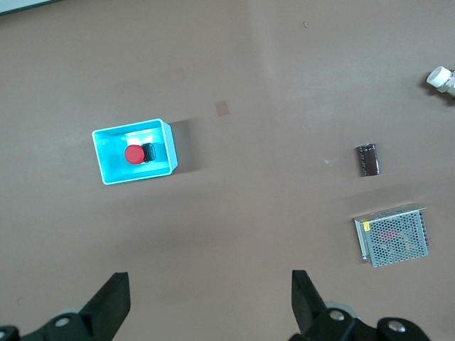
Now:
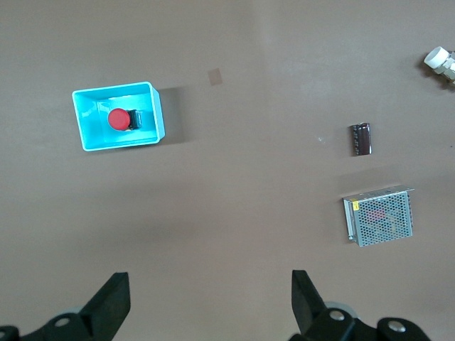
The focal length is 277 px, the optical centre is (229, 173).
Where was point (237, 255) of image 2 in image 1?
[251, 277]
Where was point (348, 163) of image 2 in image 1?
[356, 184]
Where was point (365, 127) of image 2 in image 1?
[371, 148]
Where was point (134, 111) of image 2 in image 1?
[147, 145]
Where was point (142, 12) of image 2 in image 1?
[152, 54]
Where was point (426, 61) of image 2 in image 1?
[428, 81]
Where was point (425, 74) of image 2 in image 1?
[429, 92]
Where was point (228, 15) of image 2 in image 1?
[231, 51]
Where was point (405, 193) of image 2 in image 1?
[417, 212]
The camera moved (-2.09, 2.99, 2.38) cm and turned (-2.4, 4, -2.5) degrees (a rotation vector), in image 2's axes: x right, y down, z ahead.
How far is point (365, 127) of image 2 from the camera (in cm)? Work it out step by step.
Same point in image 1: (371, 148)
Lens distortion: small
Corrected for the turn = (371, 148) rotated by (2.4, -4, 2.5) degrees = (349, 143)
Parallax in x = 349 − 365 = -16 px
Pixels from centre = 349 − 229 = 120 px
Depth = (focal length × move right − pixels from centre × move ahead) / parallax = (277 × (-2.09) − 120 × 2.38) / (-16) = (-578.93 − 285.6) / (-16) = -864.53 / (-16) = 54.0 cm
